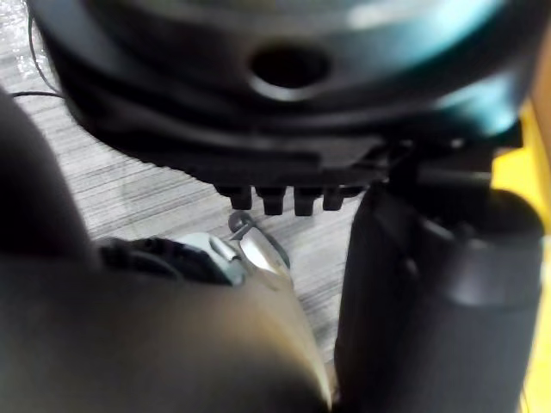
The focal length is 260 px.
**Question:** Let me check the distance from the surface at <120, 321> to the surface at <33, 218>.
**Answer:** 2.4cm.

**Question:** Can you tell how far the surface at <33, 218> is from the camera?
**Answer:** 4.5cm.

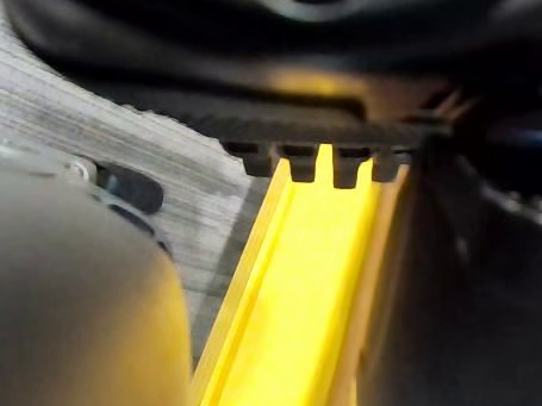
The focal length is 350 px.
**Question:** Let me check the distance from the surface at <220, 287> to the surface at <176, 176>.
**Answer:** 21.3cm.

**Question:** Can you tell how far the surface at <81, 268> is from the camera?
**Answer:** 11.1cm.

